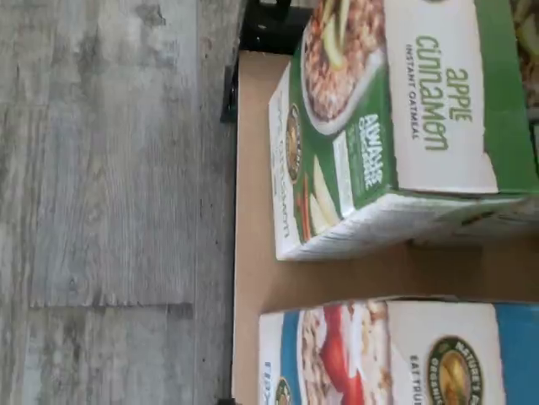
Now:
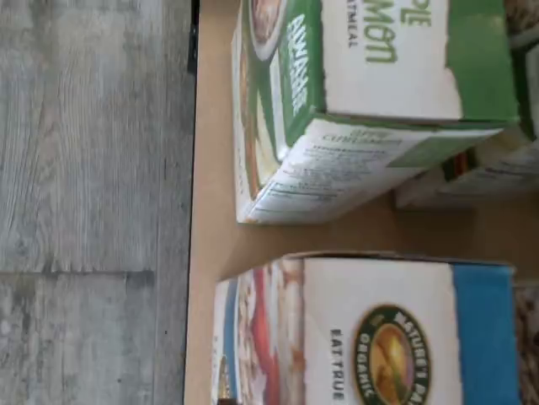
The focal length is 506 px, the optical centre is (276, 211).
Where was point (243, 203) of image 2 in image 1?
[288, 245]
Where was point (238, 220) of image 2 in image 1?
[278, 258]
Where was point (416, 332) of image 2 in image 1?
[471, 356]
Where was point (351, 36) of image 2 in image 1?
[414, 131]
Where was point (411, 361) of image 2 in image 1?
[468, 378]
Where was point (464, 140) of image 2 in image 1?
[496, 205]
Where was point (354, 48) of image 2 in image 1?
[416, 139]
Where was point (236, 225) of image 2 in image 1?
[274, 262]
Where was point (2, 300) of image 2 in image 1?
[55, 332]
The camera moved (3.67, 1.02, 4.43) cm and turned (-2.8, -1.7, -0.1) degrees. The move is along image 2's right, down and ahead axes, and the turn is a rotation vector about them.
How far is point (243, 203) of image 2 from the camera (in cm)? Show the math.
Same point in image 1: (288, 245)
Lens distortion: small
Corrected for the turn = (288, 245) rotated by (2.8, 1.7, 0.1) degrees = (303, 220)
Parallax in x = 303 - 243 = 60 px
Pixels from centre = 303 - 276 = 27 px
Depth = (focal length × move right - pixels from centre × move ahead) / parallax = (506 × 3.67 - 27 × 4.43) / 60 = (1857.02 - 119.61) / 60 = 1737.41 / 60 = 29.0 cm
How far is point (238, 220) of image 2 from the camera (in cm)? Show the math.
Same point in image 1: (278, 258)
Lens distortion: small
Corrected for the turn = (278, 258) rotated by (2.8, 1.7, 0.1) degrees = (293, 233)
Parallax in x = 293 - 238 = 55 px
Pixels from centre = 293 - 276 = 17 px
Depth = (focal length × move right - pixels from centre × move ahead) / parallax = (506 × 3.67 - 17 × 4.43) / 55 = (1857.02 - 75.31) / 55 = 1781.71 / 55 = 32.4 cm
